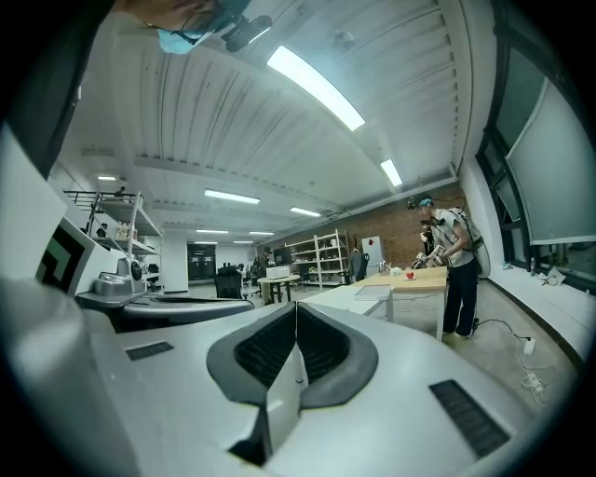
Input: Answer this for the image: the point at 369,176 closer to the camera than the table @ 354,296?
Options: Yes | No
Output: No
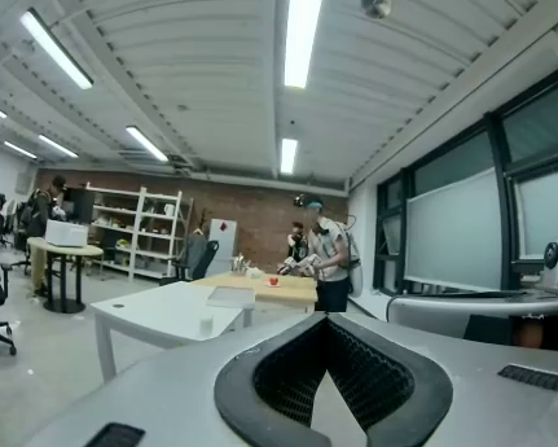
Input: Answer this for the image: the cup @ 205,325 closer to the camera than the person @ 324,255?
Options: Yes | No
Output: Yes
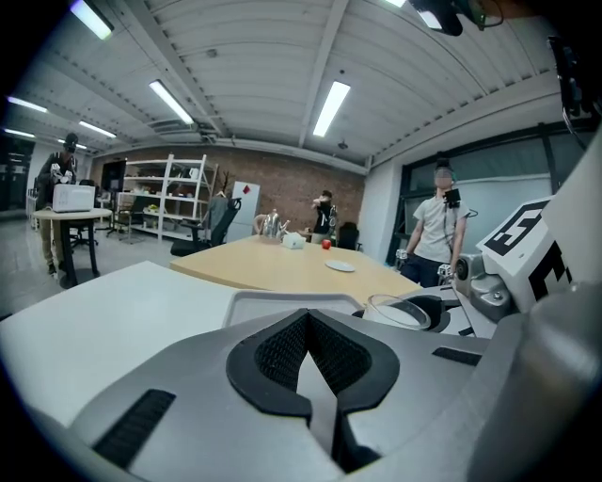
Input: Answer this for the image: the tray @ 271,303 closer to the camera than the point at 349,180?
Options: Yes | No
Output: Yes
